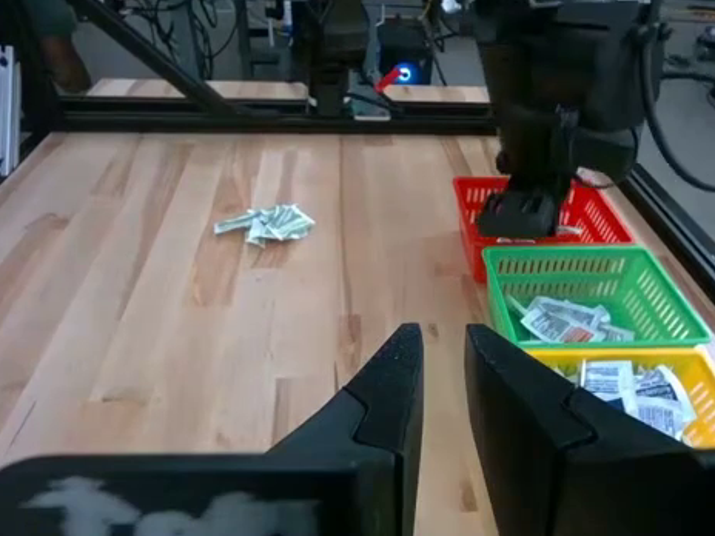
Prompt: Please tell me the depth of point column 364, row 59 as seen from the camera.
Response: 25.5 inches

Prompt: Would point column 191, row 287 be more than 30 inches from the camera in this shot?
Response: no

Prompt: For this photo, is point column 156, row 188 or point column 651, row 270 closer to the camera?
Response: point column 651, row 270

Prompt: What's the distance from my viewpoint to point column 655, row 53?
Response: 11.6 inches

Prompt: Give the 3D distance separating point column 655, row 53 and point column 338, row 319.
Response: 12.0 inches

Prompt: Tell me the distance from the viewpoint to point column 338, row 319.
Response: 17.1 inches

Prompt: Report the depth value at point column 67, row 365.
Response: 15.7 inches

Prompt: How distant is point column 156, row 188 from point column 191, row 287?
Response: 7.1 inches

